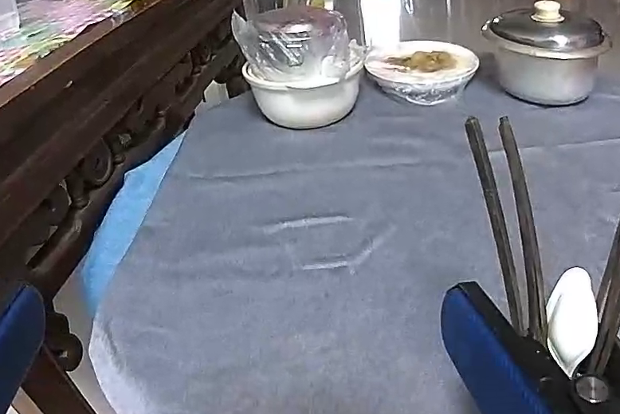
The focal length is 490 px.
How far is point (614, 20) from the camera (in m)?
2.59
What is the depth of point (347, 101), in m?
0.69
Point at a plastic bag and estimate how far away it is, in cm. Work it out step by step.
Location: (287, 45)
Edges: (241, 48), (349, 42)
Apparent size = √((349 − 241)² + (48 − 42)²) = 108 px
True size ≈ 15.2 cm
Distance from the camera = focal length × true size ÷ apparent size = 490 × 15.2 ÷ 108 = 69.0 cm
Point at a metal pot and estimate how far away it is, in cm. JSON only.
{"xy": [548, 48], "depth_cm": 58.4}
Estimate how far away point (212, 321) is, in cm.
41.8
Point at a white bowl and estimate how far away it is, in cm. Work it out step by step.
Location: (313, 106)
Edges: (254, 98), (359, 89)
Apparent size = √((359 − 254)² + (98 − 89)²) = 105 px
True size ≈ 15.2 cm
Distance from the camera = focal length × true size ÷ apparent size = 490 × 15.2 ÷ 105 = 70.9 cm
